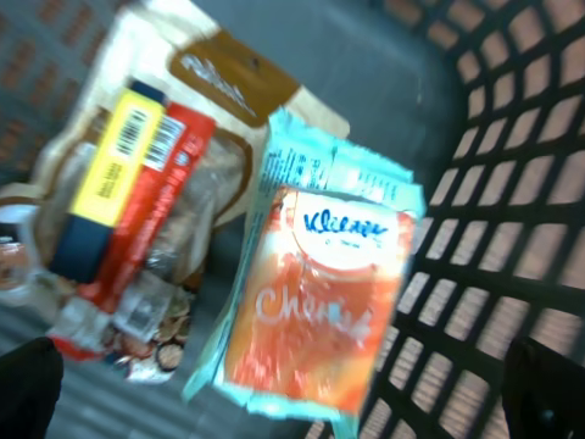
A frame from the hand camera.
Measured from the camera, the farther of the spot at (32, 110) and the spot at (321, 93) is the spot at (321, 93).
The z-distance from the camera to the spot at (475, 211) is 22 centimetres.
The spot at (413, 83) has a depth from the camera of 29 centimetres.
